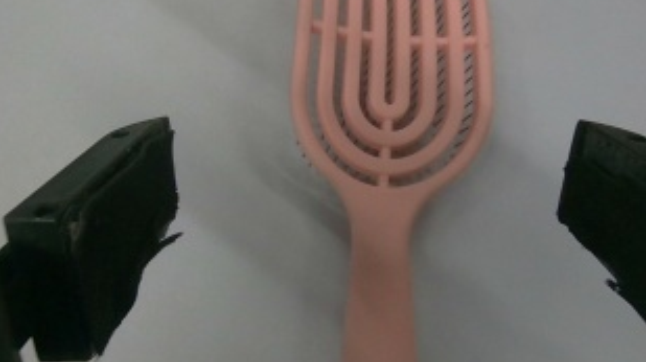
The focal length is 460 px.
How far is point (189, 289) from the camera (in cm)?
16.8
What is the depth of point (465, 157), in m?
0.160
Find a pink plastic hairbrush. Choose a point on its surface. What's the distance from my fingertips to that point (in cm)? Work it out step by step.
Where the fingertips would meet: pixel (357, 143), depth ≈ 11.2 cm
Pink plastic hairbrush: pixel (391, 80), depth ≈ 16.8 cm
Ahead = object depth - fingertip depth = 16.8 - 11.2 = 5.6 cm
Right of the fingertips ≈ 1.7 cm
Down from the fingertips ≈ -2.0 cm
Distance = √(ahead² + right² + down²) = √(5.6² + 1.7² + (-2.0)²) = 6.2 cm
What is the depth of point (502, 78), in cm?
20.4
